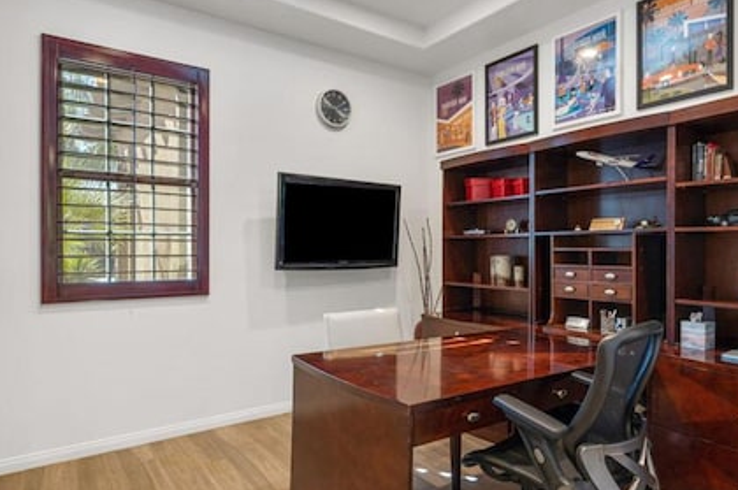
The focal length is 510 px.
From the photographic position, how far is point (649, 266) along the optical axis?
2.81 meters

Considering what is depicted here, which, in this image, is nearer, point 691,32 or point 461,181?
point 691,32

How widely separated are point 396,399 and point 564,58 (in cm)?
286

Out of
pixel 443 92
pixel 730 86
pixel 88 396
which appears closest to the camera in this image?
pixel 730 86

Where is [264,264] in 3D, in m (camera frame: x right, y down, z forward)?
(-0.78, 0.15, 3.87)

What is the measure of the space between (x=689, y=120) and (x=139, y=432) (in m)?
3.74

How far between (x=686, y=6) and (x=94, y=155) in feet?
11.9

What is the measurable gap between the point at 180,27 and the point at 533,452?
11.2 ft

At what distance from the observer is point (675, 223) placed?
2554 mm

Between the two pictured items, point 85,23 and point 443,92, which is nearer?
point 85,23

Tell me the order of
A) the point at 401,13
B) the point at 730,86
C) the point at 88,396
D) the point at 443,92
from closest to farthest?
the point at 730,86, the point at 88,396, the point at 401,13, the point at 443,92

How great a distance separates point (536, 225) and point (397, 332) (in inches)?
48.4

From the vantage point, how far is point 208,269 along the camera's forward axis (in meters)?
3.62

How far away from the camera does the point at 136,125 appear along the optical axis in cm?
338

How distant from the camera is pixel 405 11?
3.84 meters

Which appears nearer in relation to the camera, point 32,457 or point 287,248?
point 32,457

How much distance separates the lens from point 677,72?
286 centimetres

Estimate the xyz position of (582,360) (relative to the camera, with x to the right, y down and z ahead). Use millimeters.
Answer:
(1008, 546, 2322)

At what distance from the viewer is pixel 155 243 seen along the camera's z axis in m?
3.47

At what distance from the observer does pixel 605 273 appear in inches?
114

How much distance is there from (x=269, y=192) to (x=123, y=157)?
1000 millimetres

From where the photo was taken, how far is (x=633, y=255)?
2.72m

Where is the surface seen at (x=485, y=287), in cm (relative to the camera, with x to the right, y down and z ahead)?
(90, 32, 381)
